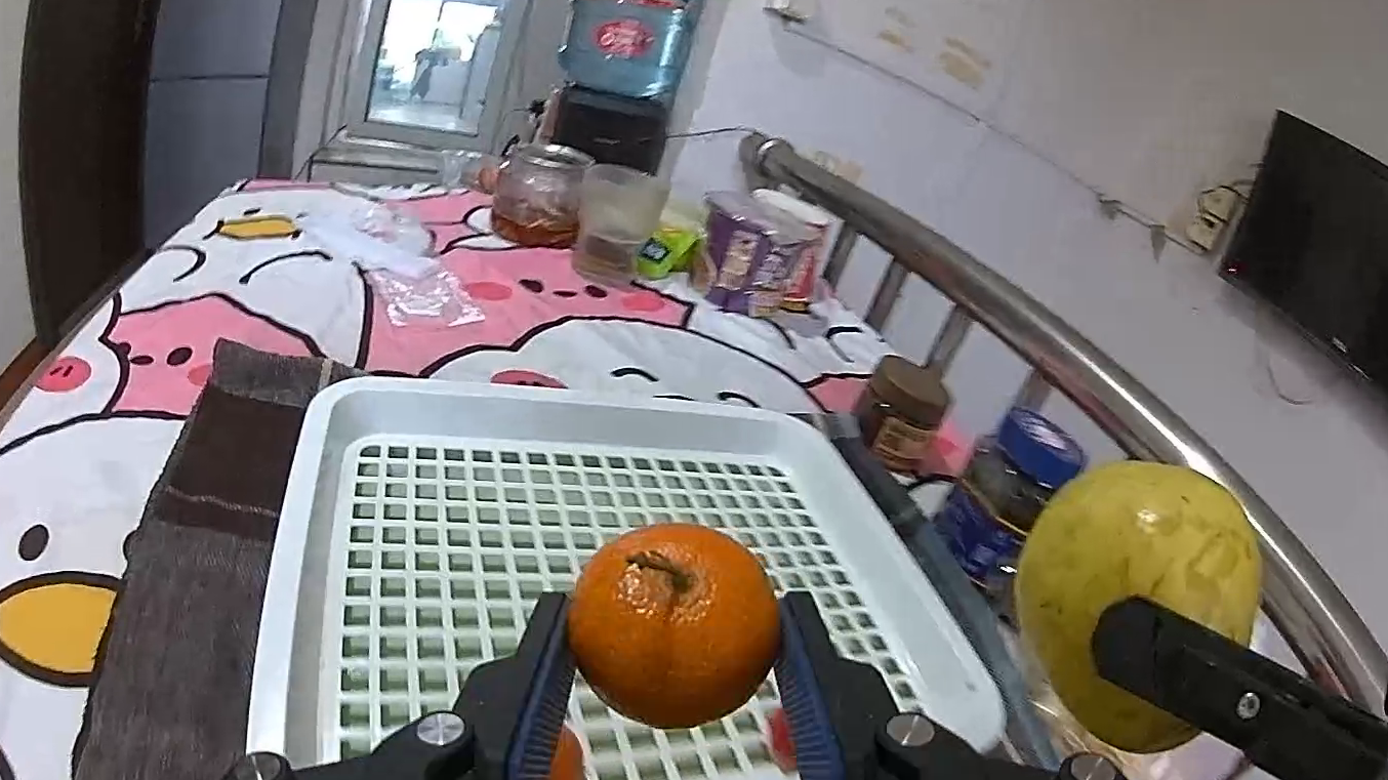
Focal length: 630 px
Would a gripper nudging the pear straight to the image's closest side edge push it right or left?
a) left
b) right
b
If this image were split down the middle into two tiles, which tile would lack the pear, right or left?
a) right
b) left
b
